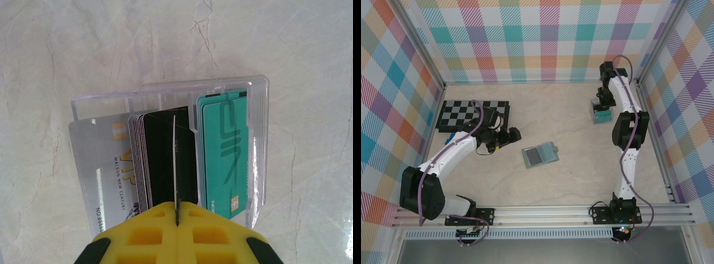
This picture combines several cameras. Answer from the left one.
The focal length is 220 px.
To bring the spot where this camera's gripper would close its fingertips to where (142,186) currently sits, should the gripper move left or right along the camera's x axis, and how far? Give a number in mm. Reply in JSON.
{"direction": "left", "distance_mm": 20}

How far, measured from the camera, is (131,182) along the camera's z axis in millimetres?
145

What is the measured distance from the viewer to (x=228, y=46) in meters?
0.16

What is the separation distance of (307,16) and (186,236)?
158 mm

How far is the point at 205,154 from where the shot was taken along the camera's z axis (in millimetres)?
130

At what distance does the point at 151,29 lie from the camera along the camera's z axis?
164mm

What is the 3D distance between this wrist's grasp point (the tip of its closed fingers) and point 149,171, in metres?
0.04

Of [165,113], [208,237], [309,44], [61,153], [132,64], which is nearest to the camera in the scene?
[208,237]

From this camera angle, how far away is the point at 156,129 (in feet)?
0.40

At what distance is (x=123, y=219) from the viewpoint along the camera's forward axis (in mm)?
147

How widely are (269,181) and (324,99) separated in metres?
0.07

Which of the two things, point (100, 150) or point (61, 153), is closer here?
point (100, 150)

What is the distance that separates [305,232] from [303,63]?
138 mm

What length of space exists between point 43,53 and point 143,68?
0.09 metres

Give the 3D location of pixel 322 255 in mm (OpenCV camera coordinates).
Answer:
(127, 105, 184)

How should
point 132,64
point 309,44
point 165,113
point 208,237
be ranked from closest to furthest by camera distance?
point 208,237 → point 165,113 → point 309,44 → point 132,64

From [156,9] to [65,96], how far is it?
0.357 ft

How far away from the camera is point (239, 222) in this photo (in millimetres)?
192

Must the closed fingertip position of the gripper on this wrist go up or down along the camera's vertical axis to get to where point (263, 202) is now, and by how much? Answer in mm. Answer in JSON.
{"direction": "down", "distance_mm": 24}

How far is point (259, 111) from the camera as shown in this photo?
6.22 inches

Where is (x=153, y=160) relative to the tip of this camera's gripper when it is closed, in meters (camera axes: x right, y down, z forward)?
(-0.013, -0.019, 0.032)

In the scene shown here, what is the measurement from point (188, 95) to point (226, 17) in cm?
7.2

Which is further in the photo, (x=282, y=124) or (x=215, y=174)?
(x=282, y=124)

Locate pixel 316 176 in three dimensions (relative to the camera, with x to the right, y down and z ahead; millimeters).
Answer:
(111, 34, 168)

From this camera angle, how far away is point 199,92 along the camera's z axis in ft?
0.40

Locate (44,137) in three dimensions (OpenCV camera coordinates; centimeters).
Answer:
(-12.7, 0.5, 21.2)

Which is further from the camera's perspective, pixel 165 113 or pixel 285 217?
pixel 285 217
